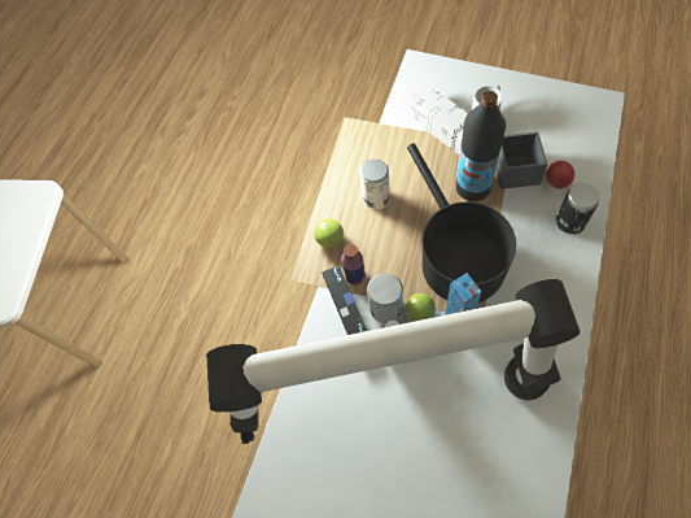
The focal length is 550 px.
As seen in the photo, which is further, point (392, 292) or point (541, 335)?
point (392, 292)

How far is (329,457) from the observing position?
1.100 m

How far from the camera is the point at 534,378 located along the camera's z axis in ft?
3.258

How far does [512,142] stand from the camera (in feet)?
4.349

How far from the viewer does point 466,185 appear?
1.283m

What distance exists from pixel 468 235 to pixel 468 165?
0.168 metres

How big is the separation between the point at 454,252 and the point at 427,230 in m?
0.111

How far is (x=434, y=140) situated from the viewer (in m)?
1.423

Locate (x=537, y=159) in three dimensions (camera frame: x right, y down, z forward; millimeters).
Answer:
(469, -244, 1317)

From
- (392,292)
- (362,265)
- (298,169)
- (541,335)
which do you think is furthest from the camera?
(298,169)

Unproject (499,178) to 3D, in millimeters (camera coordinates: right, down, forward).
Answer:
(379, -197, 1331)

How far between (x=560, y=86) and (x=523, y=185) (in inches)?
13.90

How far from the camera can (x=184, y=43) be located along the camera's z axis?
2571 mm

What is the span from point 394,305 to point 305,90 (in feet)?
4.981

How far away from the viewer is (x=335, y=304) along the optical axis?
3.955 ft

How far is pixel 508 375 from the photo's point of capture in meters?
1.098
